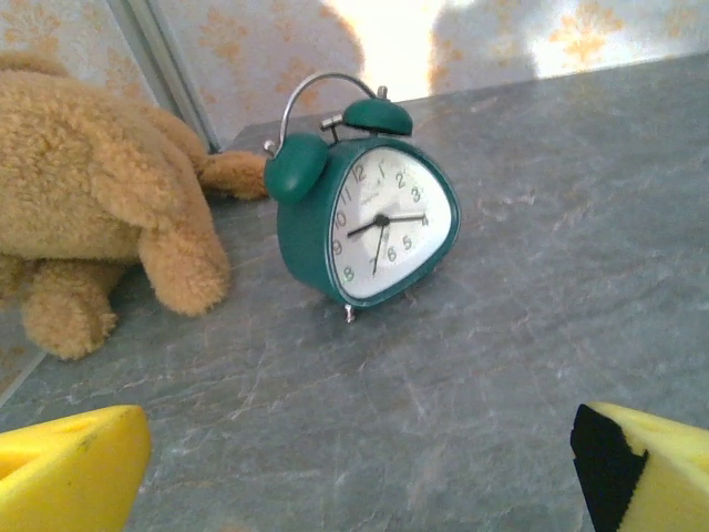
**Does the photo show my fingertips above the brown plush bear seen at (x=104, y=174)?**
No

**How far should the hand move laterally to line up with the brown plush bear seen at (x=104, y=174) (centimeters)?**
12.7 centimeters left

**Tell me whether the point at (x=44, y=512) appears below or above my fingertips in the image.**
Below

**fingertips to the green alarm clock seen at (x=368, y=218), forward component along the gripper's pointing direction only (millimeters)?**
About 135 millimeters

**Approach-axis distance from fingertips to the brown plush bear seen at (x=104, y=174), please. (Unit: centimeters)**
About 14.6 centimeters

